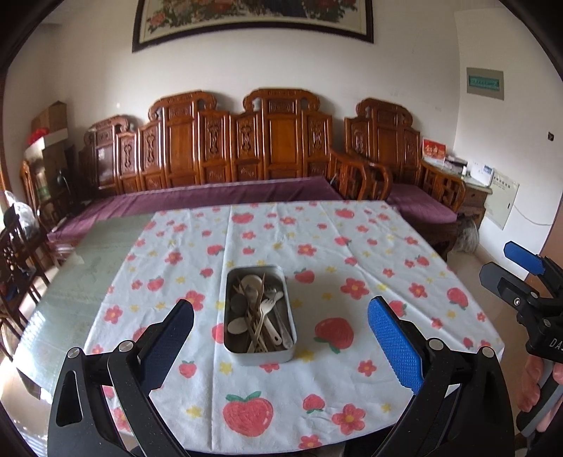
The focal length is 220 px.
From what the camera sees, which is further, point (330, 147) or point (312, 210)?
point (330, 147)

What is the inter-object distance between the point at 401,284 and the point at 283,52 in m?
1.55

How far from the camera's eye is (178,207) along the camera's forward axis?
108.9 centimetres

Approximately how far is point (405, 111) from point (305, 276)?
163.8 centimetres

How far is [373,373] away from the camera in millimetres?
309

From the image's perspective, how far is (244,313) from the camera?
41.5 centimetres

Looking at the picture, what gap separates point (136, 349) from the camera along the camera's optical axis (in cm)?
6.3

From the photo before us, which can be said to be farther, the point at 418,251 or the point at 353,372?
the point at 418,251

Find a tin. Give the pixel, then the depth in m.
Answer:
(259, 353), 0.302 m

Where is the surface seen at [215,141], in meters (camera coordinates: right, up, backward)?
(-0.443, 0.654, -1.303)

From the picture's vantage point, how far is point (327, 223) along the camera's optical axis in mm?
738

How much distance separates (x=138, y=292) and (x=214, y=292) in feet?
0.69

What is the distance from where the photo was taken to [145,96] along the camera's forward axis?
1092mm

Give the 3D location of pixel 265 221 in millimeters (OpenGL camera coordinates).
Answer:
(-54, 61, -743)

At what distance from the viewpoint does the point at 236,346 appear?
1.169ft

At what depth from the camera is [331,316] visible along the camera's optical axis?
16.69 inches

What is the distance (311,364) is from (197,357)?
0.21 metres

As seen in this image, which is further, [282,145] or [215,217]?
[282,145]
